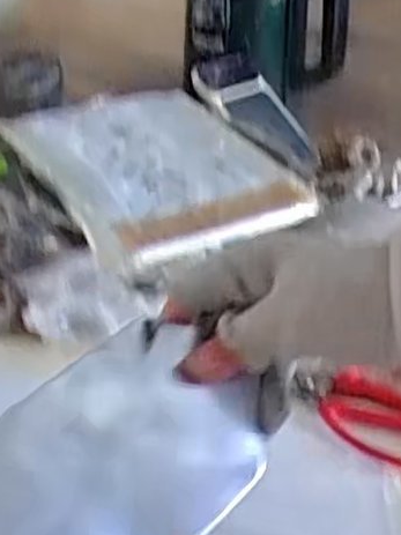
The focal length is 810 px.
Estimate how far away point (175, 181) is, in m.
0.655
